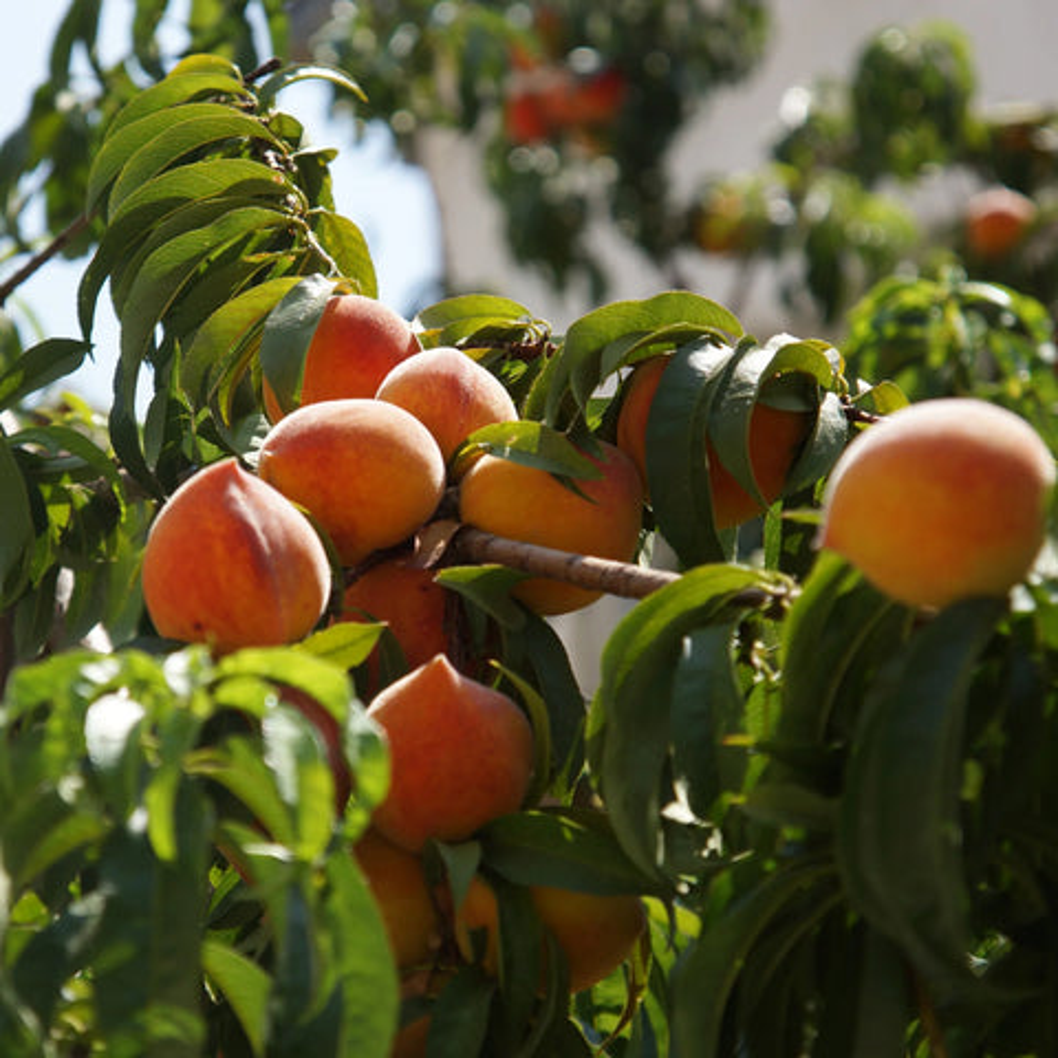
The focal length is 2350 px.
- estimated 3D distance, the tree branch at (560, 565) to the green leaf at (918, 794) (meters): 0.22
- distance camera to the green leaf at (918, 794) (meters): 0.72
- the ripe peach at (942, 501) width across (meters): 0.06
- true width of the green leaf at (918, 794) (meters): 0.03
